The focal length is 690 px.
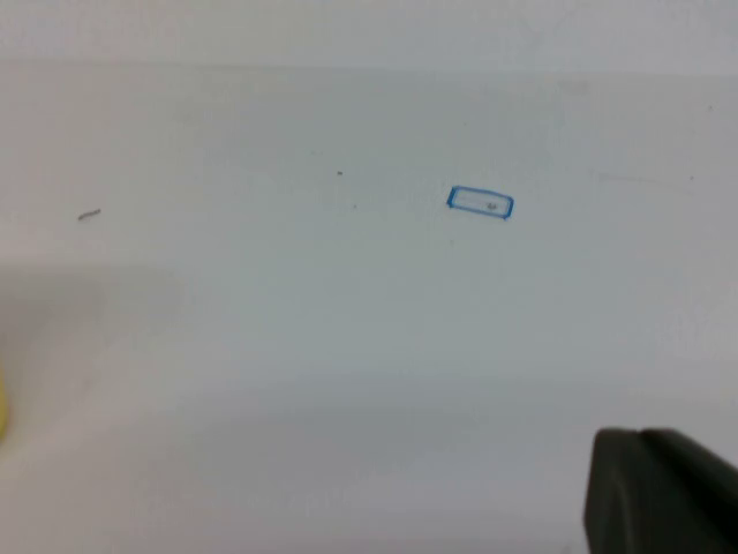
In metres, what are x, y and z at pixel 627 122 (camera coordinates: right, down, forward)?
(0.182, -0.110, 0.478)

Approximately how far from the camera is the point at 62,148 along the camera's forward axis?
16.61 inches

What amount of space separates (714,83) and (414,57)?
0.22 meters

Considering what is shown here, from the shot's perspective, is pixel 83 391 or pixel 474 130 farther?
pixel 474 130

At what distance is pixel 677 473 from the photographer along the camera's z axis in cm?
9.5

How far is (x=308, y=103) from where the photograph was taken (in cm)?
48.0

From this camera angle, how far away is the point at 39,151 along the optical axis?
417mm

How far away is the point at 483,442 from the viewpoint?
0.28 m

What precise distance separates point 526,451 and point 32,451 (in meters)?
0.19

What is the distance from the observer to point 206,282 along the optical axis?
345 millimetres

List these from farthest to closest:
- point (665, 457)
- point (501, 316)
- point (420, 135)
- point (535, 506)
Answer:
point (420, 135), point (501, 316), point (535, 506), point (665, 457)

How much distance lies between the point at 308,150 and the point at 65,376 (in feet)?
0.68

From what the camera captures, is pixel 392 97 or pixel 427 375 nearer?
pixel 427 375

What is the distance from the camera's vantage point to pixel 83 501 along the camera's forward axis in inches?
10.10

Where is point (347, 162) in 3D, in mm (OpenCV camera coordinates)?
(-7, -76, 430)

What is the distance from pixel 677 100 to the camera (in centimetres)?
50.2

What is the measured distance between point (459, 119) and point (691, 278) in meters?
0.19

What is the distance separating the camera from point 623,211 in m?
0.40

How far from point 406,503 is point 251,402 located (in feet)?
0.25

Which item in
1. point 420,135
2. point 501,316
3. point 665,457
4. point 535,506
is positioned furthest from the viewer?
point 420,135

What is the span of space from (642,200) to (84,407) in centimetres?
32.2

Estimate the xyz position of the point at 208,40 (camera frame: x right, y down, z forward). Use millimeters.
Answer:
(-111, -178, 513)

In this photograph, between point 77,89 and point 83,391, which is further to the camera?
point 77,89
